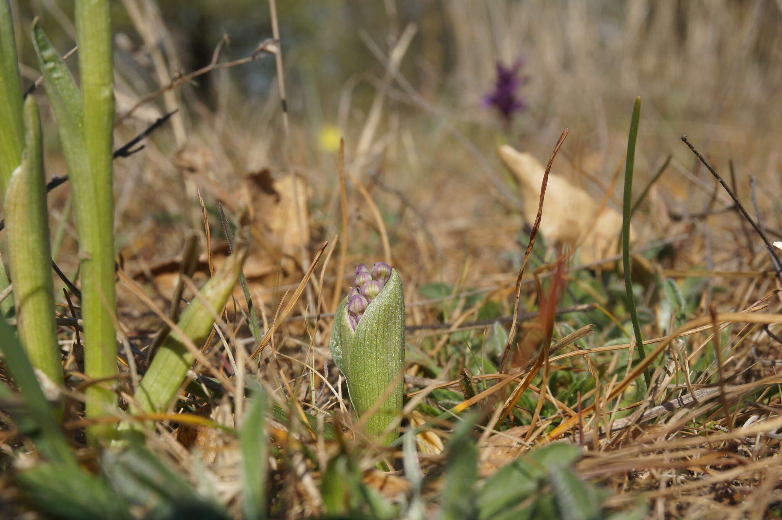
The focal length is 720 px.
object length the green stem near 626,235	7.2 cm
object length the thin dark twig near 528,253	6.9 cm
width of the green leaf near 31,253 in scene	0.9 cm
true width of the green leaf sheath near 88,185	0.9 cm
